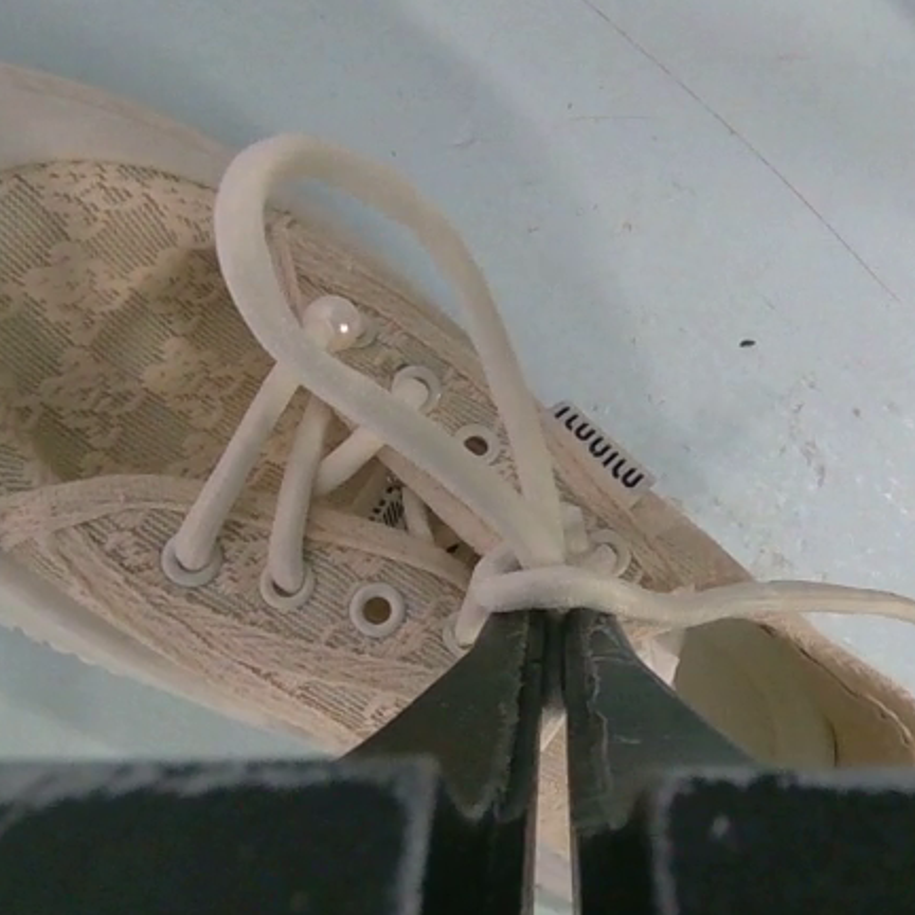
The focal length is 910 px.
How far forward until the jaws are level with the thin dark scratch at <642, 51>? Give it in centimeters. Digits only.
19.7
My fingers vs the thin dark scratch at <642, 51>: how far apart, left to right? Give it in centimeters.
right by 2.5
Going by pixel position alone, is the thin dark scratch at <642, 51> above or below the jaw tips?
above
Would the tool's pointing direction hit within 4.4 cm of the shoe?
no
